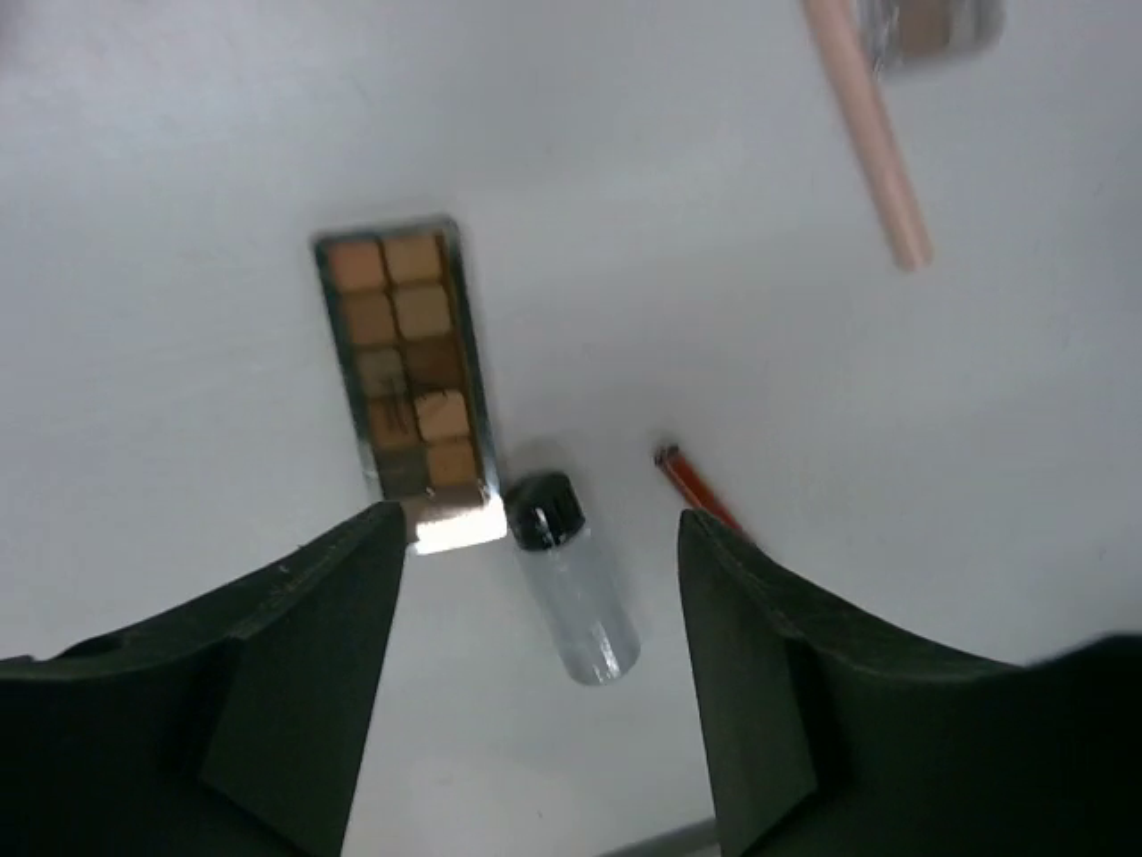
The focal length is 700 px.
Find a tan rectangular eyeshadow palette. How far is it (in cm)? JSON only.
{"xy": [395, 286], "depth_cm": 25.5}
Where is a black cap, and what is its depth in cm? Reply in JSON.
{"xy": [545, 513], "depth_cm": 27.0}
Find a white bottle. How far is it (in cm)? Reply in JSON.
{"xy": [568, 570], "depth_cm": 27.9}
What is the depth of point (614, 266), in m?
0.273
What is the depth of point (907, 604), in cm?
36.0
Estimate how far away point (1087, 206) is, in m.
0.306
